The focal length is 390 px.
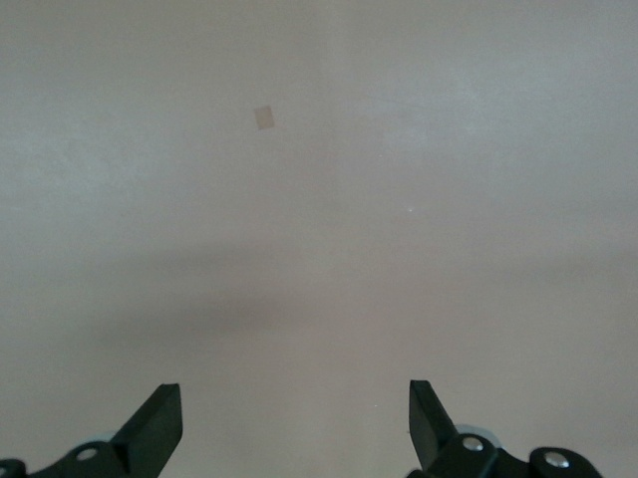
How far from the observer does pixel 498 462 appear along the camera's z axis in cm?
10.0

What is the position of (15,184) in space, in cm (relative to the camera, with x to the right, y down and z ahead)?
(-44.7, -8.6, 55.8)

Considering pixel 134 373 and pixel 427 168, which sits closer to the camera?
pixel 427 168

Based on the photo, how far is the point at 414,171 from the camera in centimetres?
55.3

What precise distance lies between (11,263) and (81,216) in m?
0.134

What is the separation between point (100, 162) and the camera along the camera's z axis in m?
0.552

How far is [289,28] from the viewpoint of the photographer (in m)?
0.519

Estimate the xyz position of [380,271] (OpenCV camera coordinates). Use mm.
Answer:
(87, 42, 580)

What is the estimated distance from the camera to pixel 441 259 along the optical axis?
0.576m

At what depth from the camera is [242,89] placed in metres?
0.534

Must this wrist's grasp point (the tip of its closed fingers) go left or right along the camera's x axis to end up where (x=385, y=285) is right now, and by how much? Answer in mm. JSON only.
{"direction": "right", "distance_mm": 106}

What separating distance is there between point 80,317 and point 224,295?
23.0 centimetres

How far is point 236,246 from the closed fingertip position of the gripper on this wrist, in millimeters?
429

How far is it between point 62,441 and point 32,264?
30.0 centimetres

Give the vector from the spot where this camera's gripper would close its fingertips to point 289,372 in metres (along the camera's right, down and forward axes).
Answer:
(-0.041, 0.143, 0.445)

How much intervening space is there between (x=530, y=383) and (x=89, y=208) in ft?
2.400

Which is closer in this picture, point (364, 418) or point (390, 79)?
point (390, 79)

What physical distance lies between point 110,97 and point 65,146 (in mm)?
98

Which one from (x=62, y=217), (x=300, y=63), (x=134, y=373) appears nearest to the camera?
(x=300, y=63)

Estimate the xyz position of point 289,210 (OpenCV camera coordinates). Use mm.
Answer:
(-47, -48, 564)

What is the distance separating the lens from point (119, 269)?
1.904ft

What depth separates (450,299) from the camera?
0.587m

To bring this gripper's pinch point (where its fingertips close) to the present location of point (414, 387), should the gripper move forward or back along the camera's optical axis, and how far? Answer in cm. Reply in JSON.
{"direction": "back", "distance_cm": 2.0}

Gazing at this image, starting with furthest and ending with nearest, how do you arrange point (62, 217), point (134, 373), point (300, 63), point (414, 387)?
point (134, 373) > point (62, 217) > point (300, 63) > point (414, 387)

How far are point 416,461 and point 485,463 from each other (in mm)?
632

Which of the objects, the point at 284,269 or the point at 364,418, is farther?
the point at 364,418

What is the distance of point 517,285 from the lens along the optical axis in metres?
0.583
